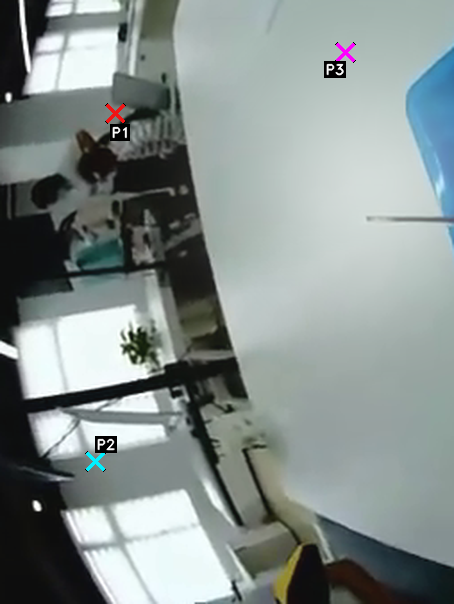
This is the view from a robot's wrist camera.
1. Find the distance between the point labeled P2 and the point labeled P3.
4.37 m
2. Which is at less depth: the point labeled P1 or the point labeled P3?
the point labeled P3
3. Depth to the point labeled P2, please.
3.77 m
